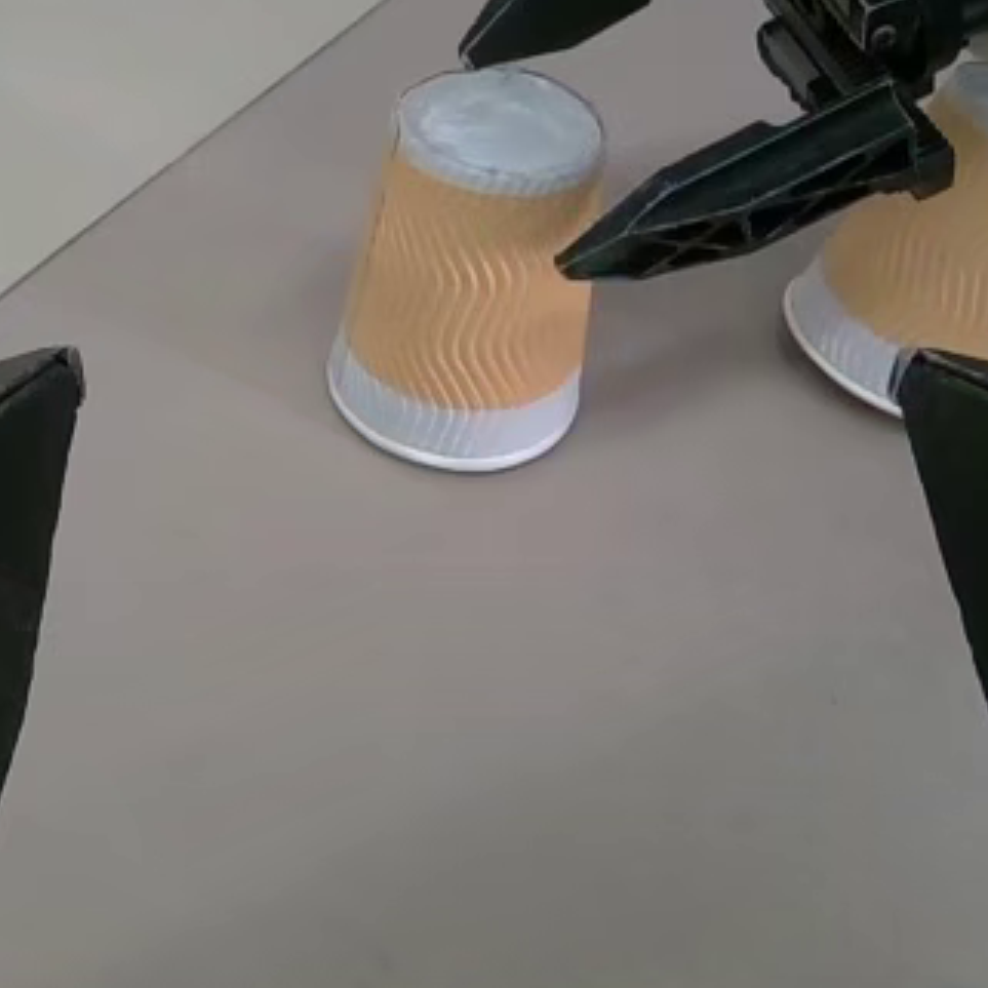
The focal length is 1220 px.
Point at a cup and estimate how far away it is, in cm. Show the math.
Position in the image: (460, 349)
Edges: (431, 466), (535, 76)
Span in pixels = √((535 − 431)² + (466 − 76)²) = 404 px
Real span ≈ 10.2 cm
Distance = focal length × real span / span in pixels = 1220 × 10.2 / 404 = 30.8 cm
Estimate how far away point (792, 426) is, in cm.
34.3
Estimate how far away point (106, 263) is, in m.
0.37
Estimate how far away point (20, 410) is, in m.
0.09
